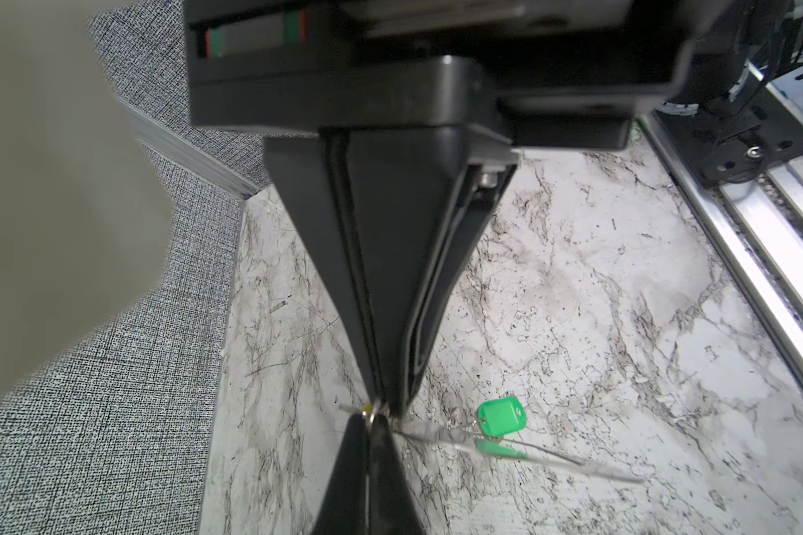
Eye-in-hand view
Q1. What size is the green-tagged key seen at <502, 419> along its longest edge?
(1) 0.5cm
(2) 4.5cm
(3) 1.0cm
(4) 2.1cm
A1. 2

